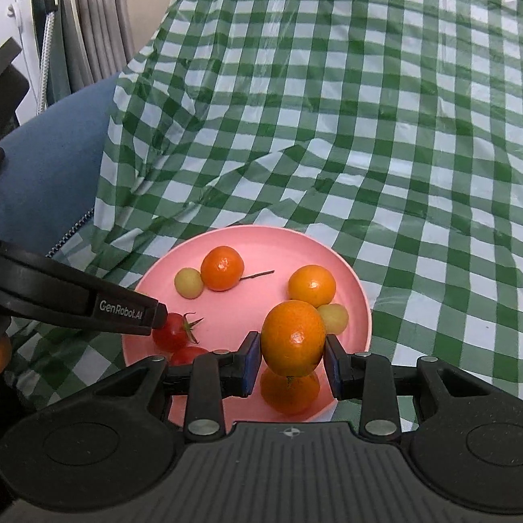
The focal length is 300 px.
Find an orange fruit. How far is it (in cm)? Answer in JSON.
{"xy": [292, 334], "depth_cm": 13.5}
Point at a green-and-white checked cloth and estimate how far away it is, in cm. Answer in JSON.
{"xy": [442, 142], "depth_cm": 37.5}
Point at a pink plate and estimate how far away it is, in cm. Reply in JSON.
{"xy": [232, 313], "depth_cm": 25.4}
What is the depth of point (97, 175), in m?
0.30
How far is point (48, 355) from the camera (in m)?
0.21
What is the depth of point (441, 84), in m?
0.36
